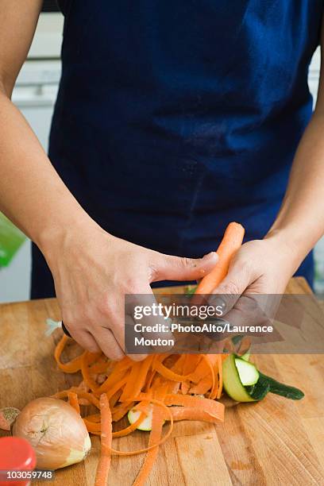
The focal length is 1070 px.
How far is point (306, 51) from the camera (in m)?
1.346
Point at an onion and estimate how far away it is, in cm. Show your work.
Position in the image: (53, 433)
Edges: (25, 406), (82, 460)
Apparent span = sqrt((82 - 25)**2 + (460 - 406)**2) = 79 px
True span ~ 8.3 cm
Distance from the camera = focal length * true span / apparent span = 1070 * 8.3 / 79 = 112.4 cm
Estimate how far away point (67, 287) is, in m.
1.141
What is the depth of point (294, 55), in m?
1.333
